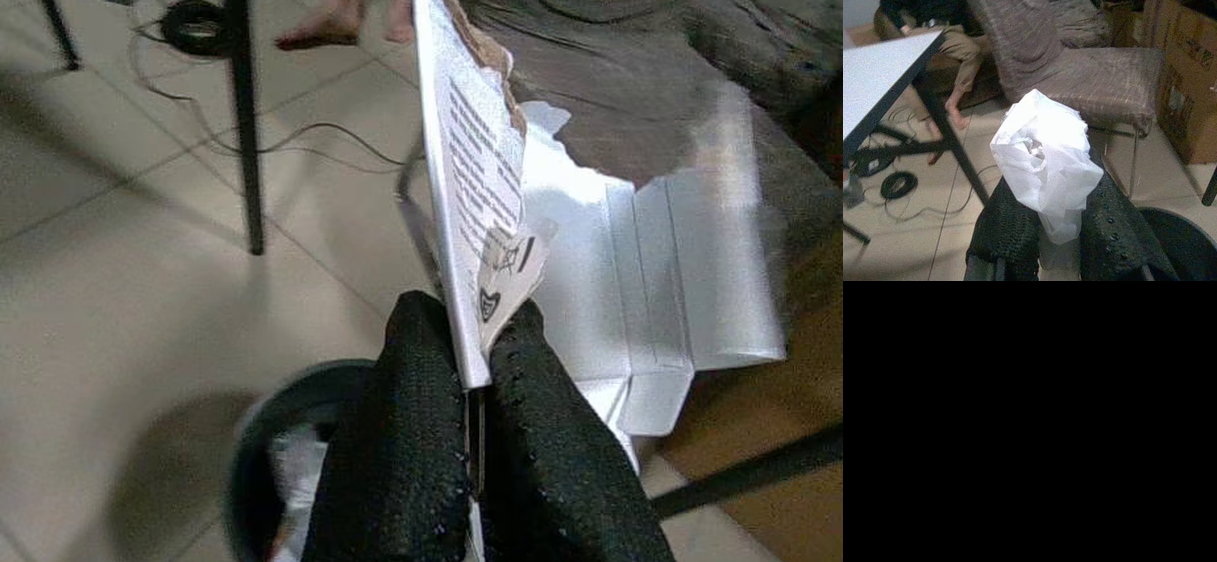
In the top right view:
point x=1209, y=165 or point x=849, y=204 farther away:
point x=849, y=204
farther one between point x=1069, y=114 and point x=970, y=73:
point x=970, y=73
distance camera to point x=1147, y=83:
69.7 centimetres
